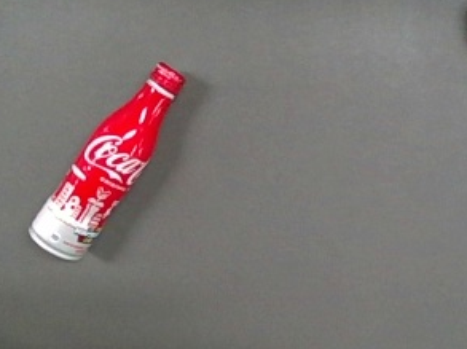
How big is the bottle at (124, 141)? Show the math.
Physical span: about 18.9 cm
Opposite edges: (50, 251), (173, 69)
Apparent span = sqrt((173 - 50)^2 + (251 - 69)^2) = 220 px
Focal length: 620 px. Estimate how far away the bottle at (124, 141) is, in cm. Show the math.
Distance = focal length * physical span / apparent span = 620 * 18.9 / 220 = 53.3 cm
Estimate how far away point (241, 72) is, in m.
0.552
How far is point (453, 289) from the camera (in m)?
0.574
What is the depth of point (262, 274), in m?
0.572
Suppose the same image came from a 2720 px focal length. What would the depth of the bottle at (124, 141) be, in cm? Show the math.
Distance = focal length * physical span / apparent span = 2720 * 18.9 / 220 = 233.7 cm
